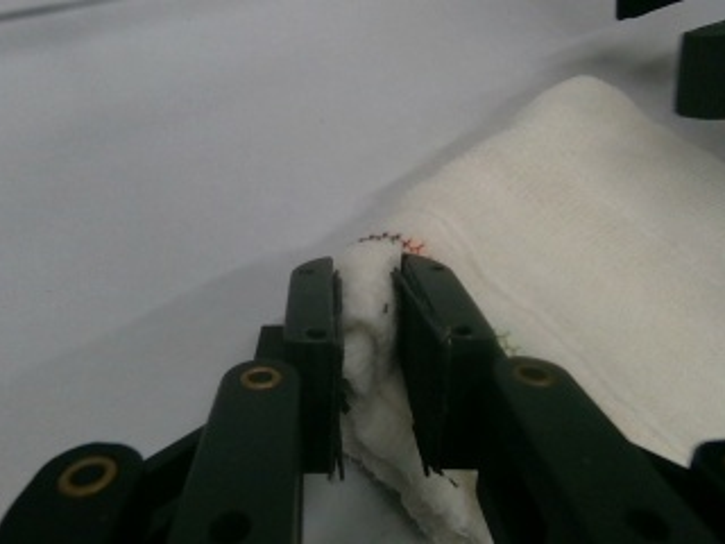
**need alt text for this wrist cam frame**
A black two-finger gripper pinches the edge of a cream-colored cloth lying on a pale, smooth surface.

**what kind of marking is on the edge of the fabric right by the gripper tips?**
small dark and reddish-orange stitch-like marks

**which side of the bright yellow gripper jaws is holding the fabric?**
The gripper jaws are black, not yellow, and the fabric is pinched between the two of them.

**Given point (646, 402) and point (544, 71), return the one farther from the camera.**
Point (544, 71)

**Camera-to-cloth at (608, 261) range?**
4.8 inches

